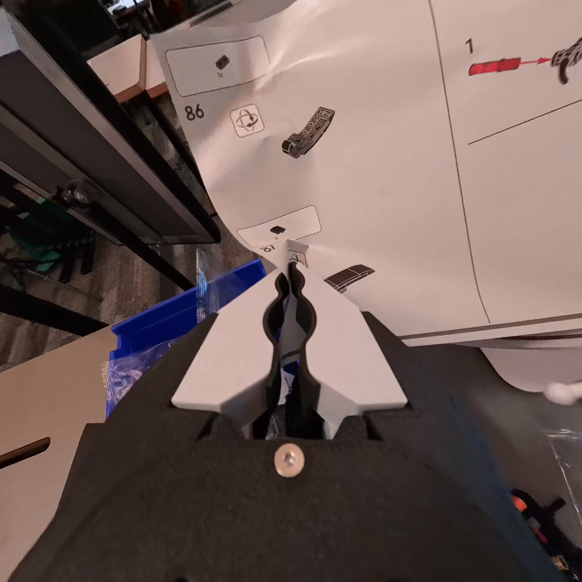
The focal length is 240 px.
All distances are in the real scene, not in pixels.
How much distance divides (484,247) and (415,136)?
63mm

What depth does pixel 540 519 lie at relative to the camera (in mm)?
203

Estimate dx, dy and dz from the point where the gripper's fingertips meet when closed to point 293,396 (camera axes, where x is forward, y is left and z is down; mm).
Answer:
(77, -2, 114)

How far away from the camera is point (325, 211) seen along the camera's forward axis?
0.145m

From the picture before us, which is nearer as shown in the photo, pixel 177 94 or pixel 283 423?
pixel 177 94

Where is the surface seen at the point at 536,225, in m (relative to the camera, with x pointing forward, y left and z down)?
(0.108, -0.109, -0.029)

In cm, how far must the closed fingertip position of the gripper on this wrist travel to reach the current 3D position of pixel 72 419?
47.4

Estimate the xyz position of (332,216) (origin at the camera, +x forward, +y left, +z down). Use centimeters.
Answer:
(14.5, -2.5, -4.4)

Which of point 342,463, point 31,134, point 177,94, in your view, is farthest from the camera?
point 31,134

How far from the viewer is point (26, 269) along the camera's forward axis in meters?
1.484

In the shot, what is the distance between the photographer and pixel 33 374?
45.3 centimetres

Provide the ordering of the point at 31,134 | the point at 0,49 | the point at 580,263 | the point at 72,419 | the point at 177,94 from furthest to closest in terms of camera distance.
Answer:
the point at 72,419 > the point at 31,134 > the point at 0,49 > the point at 177,94 > the point at 580,263

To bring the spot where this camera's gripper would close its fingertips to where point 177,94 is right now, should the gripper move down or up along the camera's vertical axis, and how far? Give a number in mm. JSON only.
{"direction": "up", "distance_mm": 85}

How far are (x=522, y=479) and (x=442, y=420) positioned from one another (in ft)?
0.958

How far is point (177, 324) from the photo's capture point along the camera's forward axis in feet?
1.125

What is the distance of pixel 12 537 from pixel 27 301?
402 millimetres

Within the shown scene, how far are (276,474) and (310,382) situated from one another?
0.083 feet

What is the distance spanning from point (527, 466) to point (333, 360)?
307 millimetres

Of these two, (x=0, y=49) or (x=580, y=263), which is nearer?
(x=580, y=263)

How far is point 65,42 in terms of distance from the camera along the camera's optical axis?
21.1 cm

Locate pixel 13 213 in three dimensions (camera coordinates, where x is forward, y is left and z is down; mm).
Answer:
(1620, 1841, -516)

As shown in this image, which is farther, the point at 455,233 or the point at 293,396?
the point at 293,396

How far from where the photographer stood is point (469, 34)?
99mm

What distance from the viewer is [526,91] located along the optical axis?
0.098 meters

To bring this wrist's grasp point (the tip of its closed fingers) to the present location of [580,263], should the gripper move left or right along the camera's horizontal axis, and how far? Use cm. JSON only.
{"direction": "right", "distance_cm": 12.4}

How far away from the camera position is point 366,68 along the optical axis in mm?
114

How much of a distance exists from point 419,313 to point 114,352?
1.093 feet
